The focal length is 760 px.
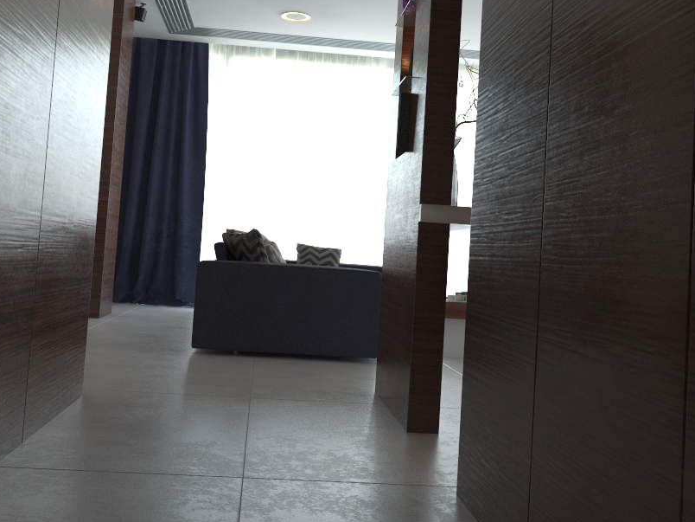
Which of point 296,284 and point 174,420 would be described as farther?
point 296,284

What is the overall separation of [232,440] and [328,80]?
18.6ft

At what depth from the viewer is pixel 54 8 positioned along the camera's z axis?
2.05 m

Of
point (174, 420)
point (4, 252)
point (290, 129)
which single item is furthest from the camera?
point (290, 129)

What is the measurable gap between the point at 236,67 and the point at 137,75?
96 cm

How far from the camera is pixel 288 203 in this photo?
7.49 metres

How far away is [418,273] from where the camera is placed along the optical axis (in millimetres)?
2583

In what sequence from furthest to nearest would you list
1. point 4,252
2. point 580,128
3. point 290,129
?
point 290,129
point 4,252
point 580,128

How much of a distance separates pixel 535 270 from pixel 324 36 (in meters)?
5.78

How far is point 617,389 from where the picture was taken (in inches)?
43.7

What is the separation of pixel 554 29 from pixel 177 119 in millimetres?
6304

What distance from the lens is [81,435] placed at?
223 cm

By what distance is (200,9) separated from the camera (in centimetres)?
624

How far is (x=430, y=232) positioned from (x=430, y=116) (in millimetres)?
394

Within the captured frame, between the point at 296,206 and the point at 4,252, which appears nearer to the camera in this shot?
the point at 4,252

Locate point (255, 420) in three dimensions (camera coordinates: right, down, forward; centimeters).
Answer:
(-31, 53, 260)

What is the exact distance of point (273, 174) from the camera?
24.4 feet

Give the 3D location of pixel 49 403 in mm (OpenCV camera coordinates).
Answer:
(-918, 439, 2353)

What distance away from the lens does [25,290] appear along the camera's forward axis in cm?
201

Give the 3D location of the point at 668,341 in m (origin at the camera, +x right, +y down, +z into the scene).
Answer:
(0.40, 0.10, 0.98)

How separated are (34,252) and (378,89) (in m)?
5.84

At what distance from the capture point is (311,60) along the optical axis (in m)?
7.49

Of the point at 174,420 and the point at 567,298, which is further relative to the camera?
the point at 174,420
